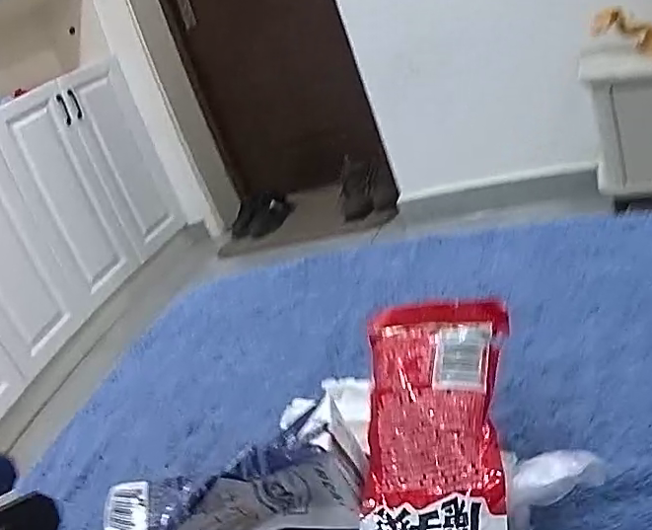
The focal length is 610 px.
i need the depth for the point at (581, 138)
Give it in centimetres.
151

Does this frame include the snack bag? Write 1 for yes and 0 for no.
1

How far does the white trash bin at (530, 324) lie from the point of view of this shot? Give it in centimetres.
no white trash bin visible

